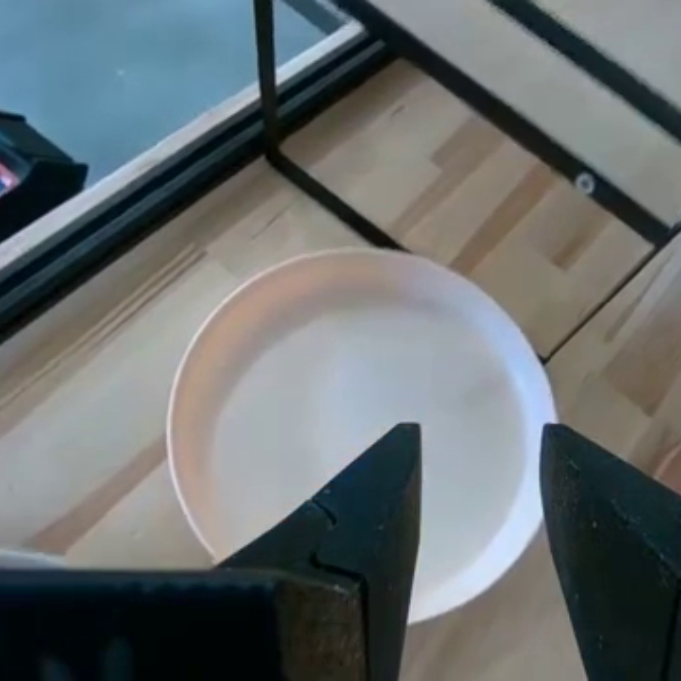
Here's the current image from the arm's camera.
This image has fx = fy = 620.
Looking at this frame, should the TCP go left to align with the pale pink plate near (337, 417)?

yes

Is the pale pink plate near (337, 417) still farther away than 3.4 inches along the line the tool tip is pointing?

yes

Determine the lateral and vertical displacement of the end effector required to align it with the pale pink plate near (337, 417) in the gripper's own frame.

left: 2.3 inches / down: 3.3 inches

